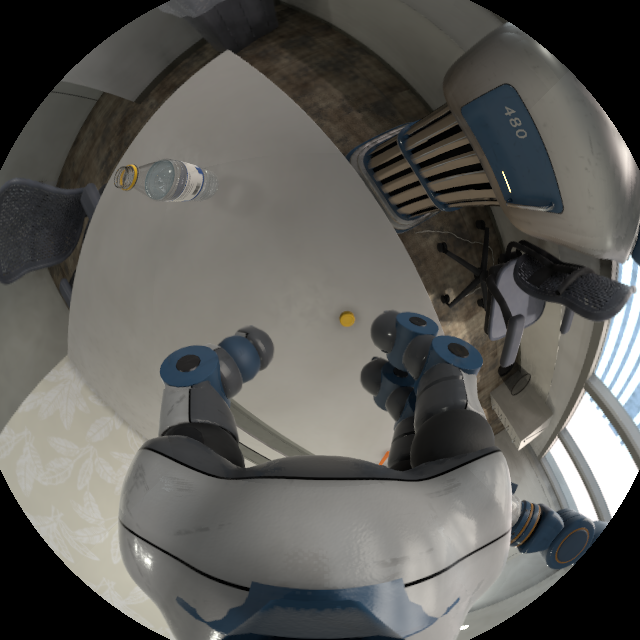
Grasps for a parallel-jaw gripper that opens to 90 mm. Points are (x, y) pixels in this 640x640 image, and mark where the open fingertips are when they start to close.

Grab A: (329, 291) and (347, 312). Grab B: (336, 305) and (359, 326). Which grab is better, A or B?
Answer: B

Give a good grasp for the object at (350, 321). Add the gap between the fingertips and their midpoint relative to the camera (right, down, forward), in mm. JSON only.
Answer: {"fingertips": [[334, 320], [359, 314]], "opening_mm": 54, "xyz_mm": [55, -5, 432]}

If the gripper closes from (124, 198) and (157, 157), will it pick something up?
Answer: Yes

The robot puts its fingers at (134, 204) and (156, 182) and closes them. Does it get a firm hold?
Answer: No

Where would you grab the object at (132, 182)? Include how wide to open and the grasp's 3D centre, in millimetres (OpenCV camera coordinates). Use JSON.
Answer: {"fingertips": [[134, 198], [144, 157]], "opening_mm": 53, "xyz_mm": [-216, -169, 146]}

